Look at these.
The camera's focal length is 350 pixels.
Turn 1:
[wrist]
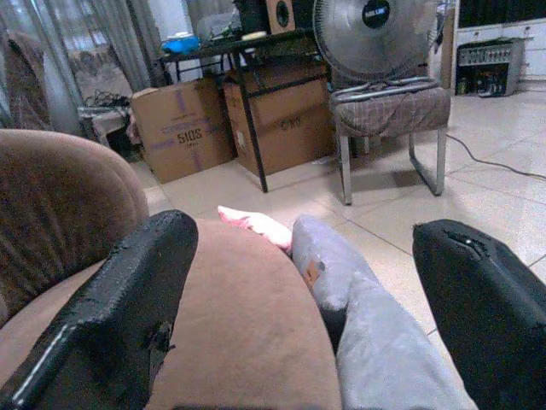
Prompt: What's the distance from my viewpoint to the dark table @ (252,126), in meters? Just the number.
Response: 1.58

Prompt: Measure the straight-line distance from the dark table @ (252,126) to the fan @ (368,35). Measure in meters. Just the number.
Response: 0.61

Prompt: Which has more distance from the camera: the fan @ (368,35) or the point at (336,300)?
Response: fan @ (368,35)

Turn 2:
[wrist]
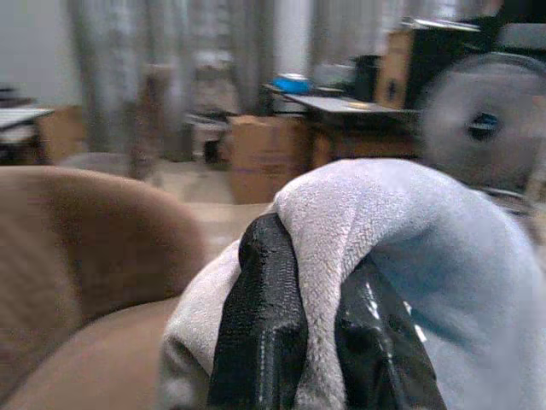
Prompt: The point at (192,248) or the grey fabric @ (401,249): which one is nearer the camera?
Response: grey fabric @ (401,249)

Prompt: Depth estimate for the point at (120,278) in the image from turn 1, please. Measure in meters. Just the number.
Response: 0.06

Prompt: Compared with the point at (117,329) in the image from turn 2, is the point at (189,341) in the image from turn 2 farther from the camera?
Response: no

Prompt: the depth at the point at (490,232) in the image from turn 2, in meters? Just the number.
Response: 0.10

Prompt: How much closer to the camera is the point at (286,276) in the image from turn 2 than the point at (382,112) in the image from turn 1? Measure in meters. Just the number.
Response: 1.18

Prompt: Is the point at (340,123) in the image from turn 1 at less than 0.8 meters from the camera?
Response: no

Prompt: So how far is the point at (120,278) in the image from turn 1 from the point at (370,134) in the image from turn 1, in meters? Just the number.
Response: 1.30

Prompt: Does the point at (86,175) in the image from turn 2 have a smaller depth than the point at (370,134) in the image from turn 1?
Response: yes

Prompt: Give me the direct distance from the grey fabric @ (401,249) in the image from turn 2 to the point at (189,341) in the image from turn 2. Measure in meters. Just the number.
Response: 0.06

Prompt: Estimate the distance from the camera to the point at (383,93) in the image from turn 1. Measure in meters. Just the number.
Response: 1.28

